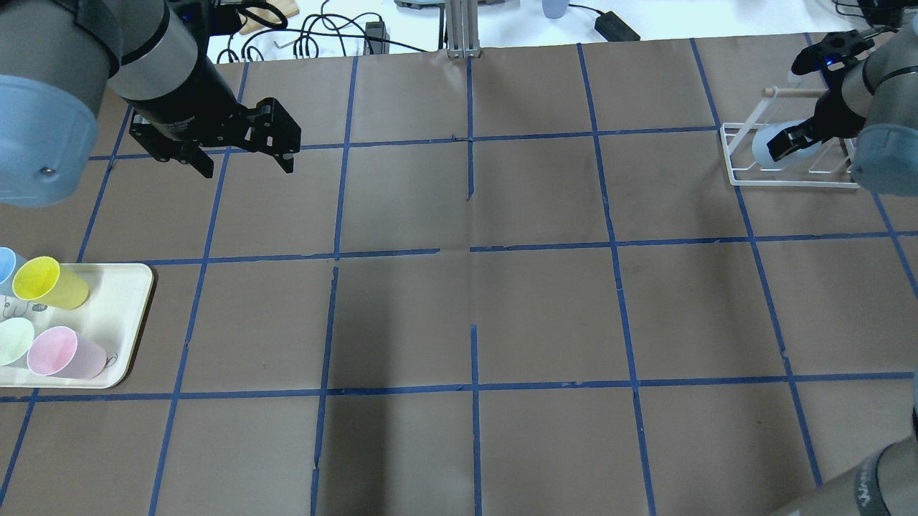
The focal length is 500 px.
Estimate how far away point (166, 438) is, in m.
0.776
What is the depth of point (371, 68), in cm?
108.0
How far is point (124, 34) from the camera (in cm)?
33.5
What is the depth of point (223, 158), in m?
0.993
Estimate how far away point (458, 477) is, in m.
0.730
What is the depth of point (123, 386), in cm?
81.5
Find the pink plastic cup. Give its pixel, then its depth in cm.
(59, 351), 79.9 cm
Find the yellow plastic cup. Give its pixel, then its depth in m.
(43, 280), 0.858 m
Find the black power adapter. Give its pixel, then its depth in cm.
(609, 25), 116.4 cm
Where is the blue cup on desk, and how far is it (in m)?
(554, 9), 1.191 m
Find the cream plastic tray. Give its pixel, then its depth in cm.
(113, 310), 86.9 cm
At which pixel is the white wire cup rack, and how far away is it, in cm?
(771, 94), 77.8 cm
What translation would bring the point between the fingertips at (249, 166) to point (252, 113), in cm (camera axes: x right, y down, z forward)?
4.5, -3.2, -9.7
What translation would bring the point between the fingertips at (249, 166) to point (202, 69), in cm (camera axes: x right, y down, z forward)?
2.9, -5.0, -15.8
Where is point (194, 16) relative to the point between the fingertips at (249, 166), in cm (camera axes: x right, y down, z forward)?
0.9, -10.5, -13.3
